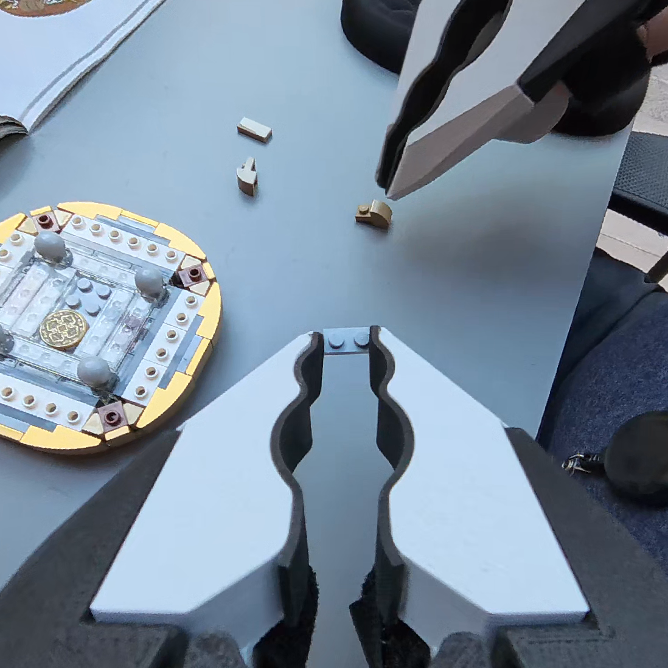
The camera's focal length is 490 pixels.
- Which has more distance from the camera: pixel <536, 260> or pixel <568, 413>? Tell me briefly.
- pixel <536, 260>
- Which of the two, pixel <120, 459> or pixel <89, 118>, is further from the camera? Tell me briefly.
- That's pixel <89, 118>.
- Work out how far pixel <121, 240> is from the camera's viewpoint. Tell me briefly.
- Around 8.1 inches.
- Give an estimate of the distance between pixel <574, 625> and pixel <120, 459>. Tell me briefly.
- 6.5 inches
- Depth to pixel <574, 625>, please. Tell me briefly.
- I'd estimate 2.3 inches.
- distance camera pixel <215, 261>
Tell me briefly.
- It's roughly 8.9 inches from the lens.
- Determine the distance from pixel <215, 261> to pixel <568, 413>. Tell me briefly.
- About 6.7 inches.
